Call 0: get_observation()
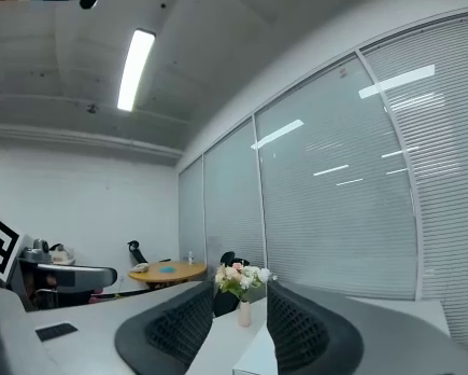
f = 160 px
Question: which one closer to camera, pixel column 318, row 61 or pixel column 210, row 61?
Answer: pixel column 318, row 61

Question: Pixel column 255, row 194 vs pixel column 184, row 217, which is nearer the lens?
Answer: pixel column 255, row 194

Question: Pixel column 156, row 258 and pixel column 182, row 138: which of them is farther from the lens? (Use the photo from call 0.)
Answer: pixel column 182, row 138

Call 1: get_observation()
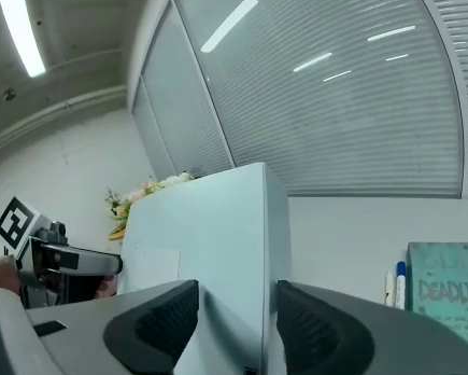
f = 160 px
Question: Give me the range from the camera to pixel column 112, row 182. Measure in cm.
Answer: 261 cm

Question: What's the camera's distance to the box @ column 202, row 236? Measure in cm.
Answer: 12 cm

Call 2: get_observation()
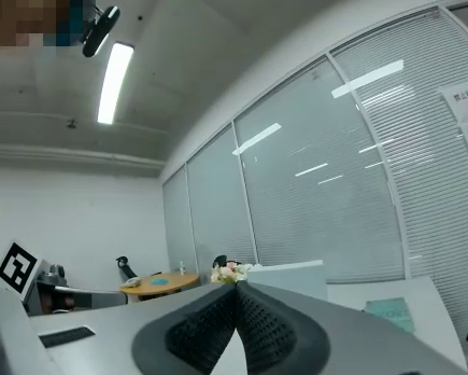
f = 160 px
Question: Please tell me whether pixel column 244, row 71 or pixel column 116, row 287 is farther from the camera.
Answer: pixel column 116, row 287

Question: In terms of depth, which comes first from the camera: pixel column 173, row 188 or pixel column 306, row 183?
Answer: pixel column 306, row 183

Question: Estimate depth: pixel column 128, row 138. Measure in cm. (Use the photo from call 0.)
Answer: 303 cm

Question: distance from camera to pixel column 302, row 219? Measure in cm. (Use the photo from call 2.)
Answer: 118 cm

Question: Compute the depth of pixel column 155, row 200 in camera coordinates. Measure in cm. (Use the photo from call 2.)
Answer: 333 cm

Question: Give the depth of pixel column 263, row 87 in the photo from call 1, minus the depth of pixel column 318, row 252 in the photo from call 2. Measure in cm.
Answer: -31 cm

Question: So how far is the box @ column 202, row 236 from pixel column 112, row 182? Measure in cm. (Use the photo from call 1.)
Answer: 333 cm

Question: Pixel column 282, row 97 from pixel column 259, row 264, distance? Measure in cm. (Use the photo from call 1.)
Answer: 78 cm

